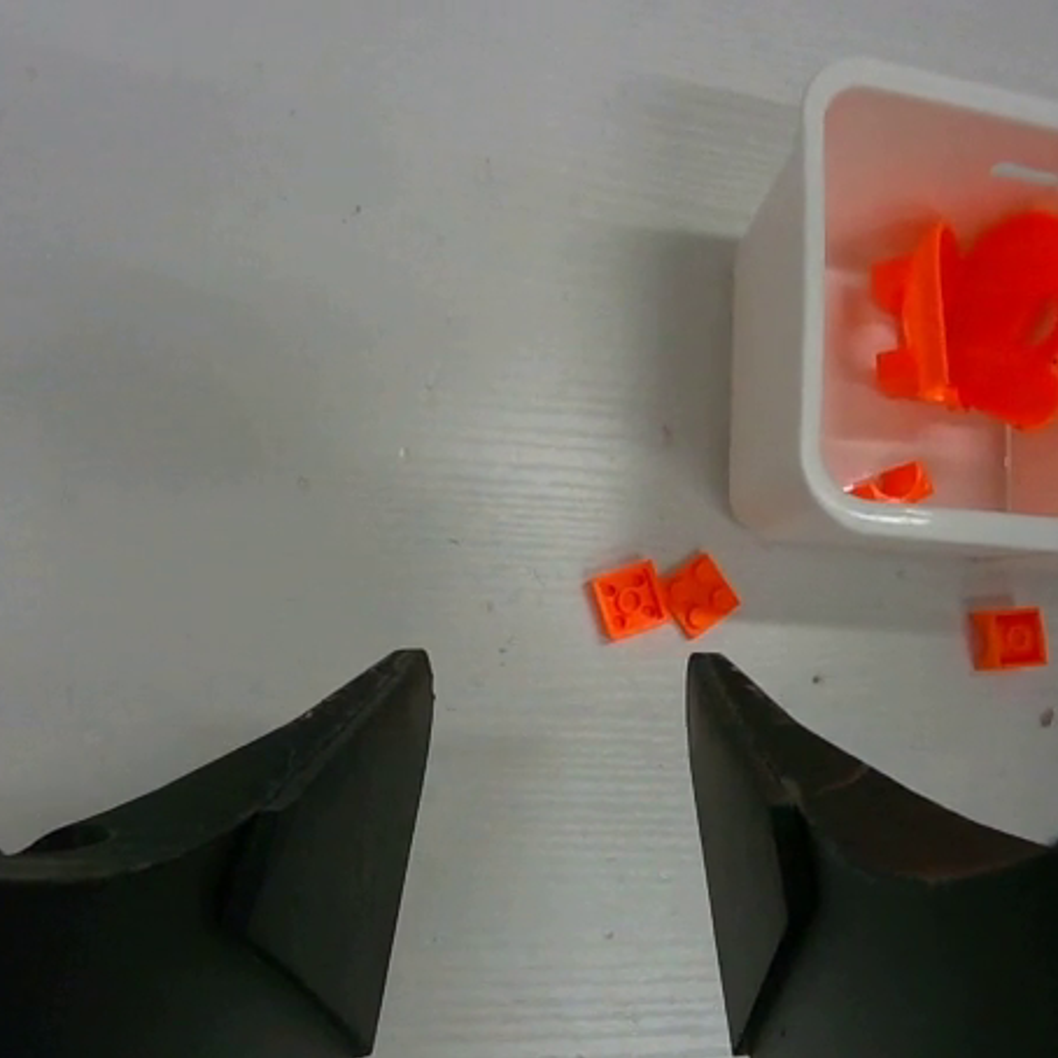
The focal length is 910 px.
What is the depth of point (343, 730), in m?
0.106
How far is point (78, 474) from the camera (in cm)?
19.5
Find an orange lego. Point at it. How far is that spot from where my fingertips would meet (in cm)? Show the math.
Where the fingertips would meet: pixel (571, 671), depth ≈ 14.9 cm
Orange lego: pixel (697, 588), depth ≈ 22.5 cm
Ahead = object depth - fingertip depth = 22.5 - 14.9 = 7.6 cm
Right of the fingertips ≈ 2.8 cm
Down from the fingertips ≈ -1.2 cm
Distance = sqrt(ahead^2 + right^2 + down^2) = sqrt(7.6^2 + 2.8^2 + (-1.2)^2) = 8.2 cm
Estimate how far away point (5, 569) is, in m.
0.190
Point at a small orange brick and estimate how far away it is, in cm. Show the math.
Pixel: (1007, 635)
Opposite edges: (975, 642), (1044, 635)
Size in pixels = sqrt((1044 - 975)^2 + (642 - 635)^2) = 69 px
Actual size ≈ 1.9 cm
Distance = focal length * actual size / size in pixels = 910 * 1.9 / 69 = 25.1 cm
